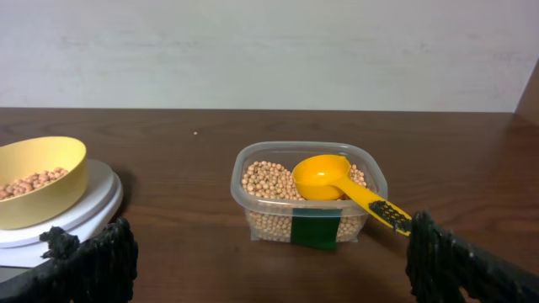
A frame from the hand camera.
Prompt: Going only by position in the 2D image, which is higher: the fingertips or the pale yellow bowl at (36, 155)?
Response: the pale yellow bowl at (36, 155)

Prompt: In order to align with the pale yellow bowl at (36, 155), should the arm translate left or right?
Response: left

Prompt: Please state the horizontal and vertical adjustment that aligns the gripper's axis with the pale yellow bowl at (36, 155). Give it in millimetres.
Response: left: 279, down: 70

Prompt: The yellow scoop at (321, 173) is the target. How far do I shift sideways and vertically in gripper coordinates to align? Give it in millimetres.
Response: right: 57, down: 74

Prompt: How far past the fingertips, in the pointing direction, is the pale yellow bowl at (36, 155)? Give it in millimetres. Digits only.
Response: 221

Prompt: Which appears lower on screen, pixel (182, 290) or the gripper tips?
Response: pixel (182, 290)

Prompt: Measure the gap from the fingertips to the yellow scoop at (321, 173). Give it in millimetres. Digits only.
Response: 208

